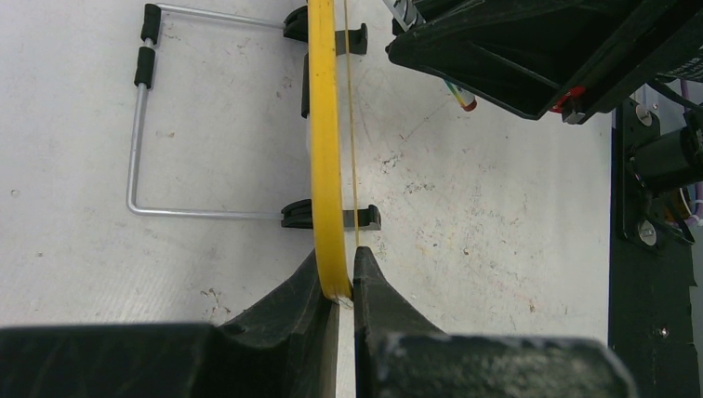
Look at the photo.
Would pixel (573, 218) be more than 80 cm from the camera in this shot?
no

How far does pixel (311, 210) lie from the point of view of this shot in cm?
28.1

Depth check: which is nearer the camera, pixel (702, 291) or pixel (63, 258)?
pixel (63, 258)

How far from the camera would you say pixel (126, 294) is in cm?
23.8

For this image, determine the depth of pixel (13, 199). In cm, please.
23.1

